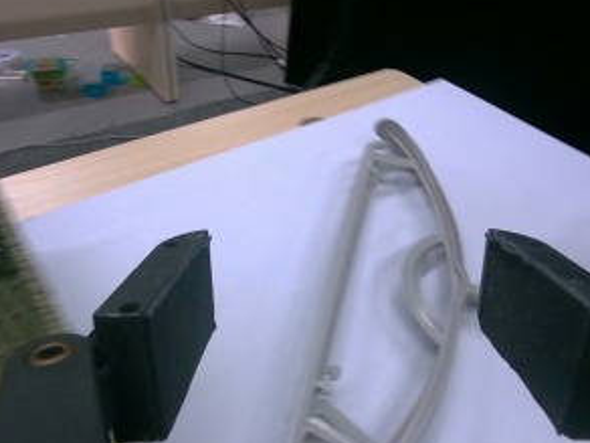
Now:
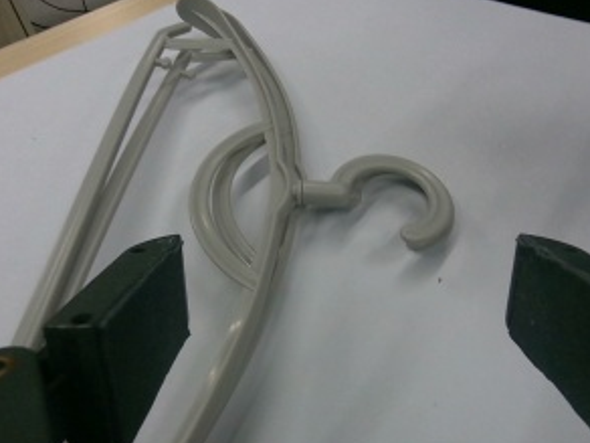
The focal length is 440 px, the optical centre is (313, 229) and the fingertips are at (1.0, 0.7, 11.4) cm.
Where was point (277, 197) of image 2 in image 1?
[456, 292]
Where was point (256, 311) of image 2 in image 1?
[446, 361]
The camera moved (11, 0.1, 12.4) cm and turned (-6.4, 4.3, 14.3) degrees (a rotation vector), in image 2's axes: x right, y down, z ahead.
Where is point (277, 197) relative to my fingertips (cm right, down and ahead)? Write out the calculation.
Match in image 1: (456, 292)
Lens distortion: small
With the camera's turn undone = (456, 292) rotated by (6.4, -4.3, -14.3) degrees = (425, 210)
Parallax in x = 425 − 277 = 148 px
Pixels from centre = 425 − 313 = 112 px
Depth = (focal length × move right − pixels from centre × move ahead) ÷ parallax = (440 × 11 − 112 × 12.4) ÷ 148 = (4840 − 1388.8) ÷ 148 = 3451.2 ÷ 148 = 23.3 cm
Right of the camera = (x − centre x) × depth ÷ focal length = (277 − 313) × 23.3 ÷ 440 = -1.9 cm
Down from the camera = (y − centre y) × depth ÷ focal length = (197 − 229) × 23.3 ÷ 440 = -1.7 cm
From the fingertips = (right, down, depth) − fingertips = (-1.9, -1.7, 23.3) − (1.0, 0.7, 11.4) = (-2.9, -2.4, 11.9) cm
Would the fingertips close on that exact spot? no
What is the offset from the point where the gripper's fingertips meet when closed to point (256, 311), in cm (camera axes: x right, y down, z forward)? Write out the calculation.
Match in image 1: (446, 361)
Lens distortion: small
With the camera's turn undone = (446, 361) rotated by (6.4, -4.3, -14.3) degrees = (430, 276)
Parallax in x = 430 − 256 = 174 px
Pixels from centre = 430 − 313 = 117 px
Depth = (focal length × move right − pixels from centre × move ahead) ÷ parallax = (440 × 11 − 117 × 12.4) ÷ 174 = (4840 − 1450.8) ÷ 174 = 3389.2 ÷ 174 = 19.5 cm
Right of the camera = (x − centre x) × depth ÷ focal length = (256 − 313) × 19.5 ÷ 440 = -2.5 cm
Down from the camera = (y − centre y) × depth ÷ focal length = (311 − 229) × 19.5 ÷ 440 = 3.6 cm
From the fingertips = (right, down, depth) − fingertips = (-2.5, 3.6, 19.5) − (1.0, 0.7, 11.4) = (-3.5, 2.9, 8.1) cm
Would the fingertips close on that exact spot? no
